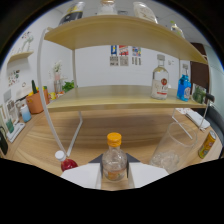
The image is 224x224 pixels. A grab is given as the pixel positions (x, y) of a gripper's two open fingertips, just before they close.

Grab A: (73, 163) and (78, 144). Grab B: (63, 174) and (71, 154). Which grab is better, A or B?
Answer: B

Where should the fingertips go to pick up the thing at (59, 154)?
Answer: [[58, 168], [73, 158]]

